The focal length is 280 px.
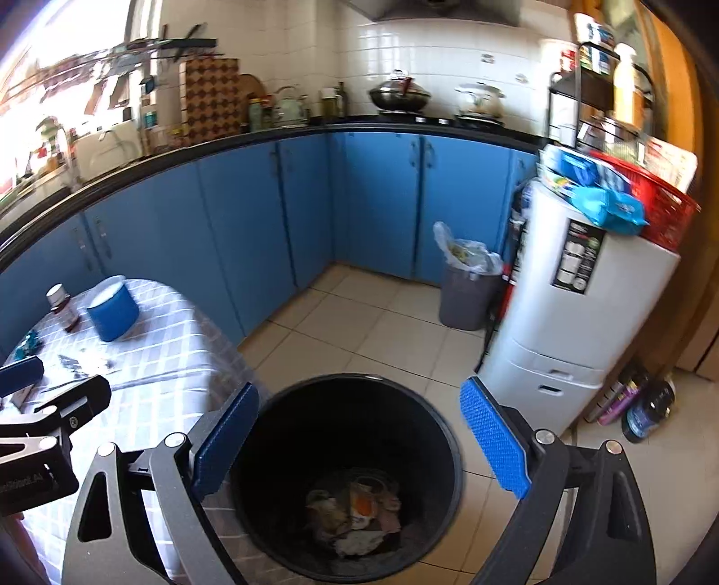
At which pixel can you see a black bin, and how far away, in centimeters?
(351, 473), 39.9 centimeters

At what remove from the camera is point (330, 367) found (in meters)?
1.003

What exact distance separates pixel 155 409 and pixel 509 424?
0.256 meters

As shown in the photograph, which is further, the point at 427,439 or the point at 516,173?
the point at 516,173

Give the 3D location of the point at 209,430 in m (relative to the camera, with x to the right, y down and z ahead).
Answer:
(-0.049, 0.040, 0.074)

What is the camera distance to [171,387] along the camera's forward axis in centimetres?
20.2

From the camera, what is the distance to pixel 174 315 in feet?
0.920

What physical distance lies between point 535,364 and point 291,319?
3.226 ft

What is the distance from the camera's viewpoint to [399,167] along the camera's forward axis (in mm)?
1086

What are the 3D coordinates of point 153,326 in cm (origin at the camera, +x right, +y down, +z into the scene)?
(-24.7, 2.4, 26.5)

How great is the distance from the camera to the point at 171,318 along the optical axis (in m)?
0.276

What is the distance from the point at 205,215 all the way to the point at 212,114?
63.5cm

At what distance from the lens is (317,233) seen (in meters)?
1.324

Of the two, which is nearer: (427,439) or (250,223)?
(427,439)

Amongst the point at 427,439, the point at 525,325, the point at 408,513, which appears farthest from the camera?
the point at 525,325

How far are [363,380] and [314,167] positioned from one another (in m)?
1.118

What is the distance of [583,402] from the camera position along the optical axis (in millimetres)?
523

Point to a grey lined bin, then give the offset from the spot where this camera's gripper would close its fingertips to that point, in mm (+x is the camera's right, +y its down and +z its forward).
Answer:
(468, 284), offset (413, -120, 865)

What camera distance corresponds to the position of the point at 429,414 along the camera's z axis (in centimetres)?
26.4
